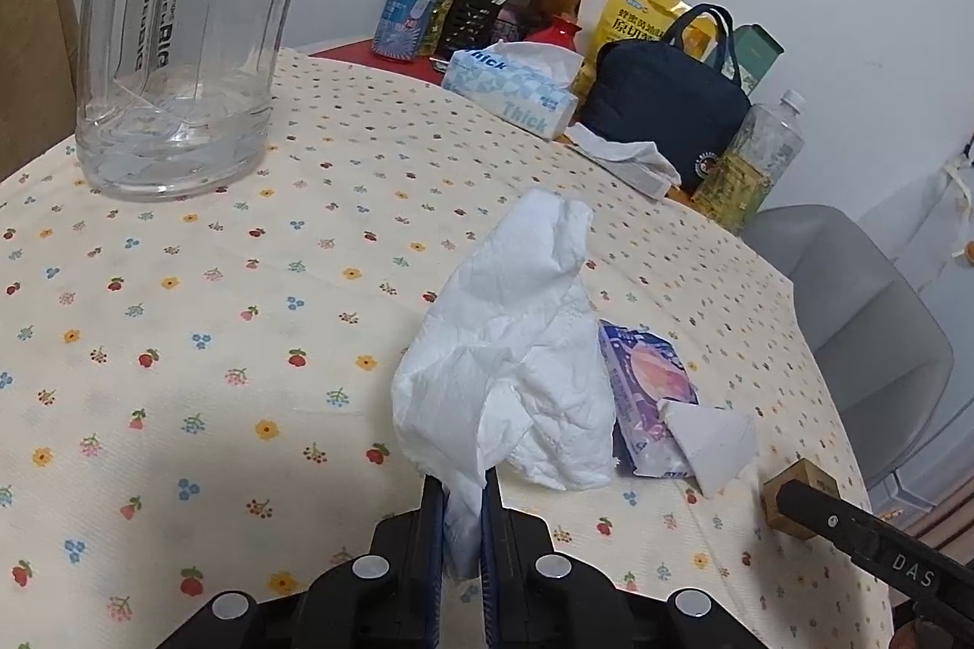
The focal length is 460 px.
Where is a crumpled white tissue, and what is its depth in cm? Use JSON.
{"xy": [516, 365], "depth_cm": 11.3}
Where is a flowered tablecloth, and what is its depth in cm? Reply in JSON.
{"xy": [160, 351], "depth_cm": 13.9}
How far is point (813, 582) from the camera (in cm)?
17.6
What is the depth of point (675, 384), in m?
0.196
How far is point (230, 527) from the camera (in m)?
0.113
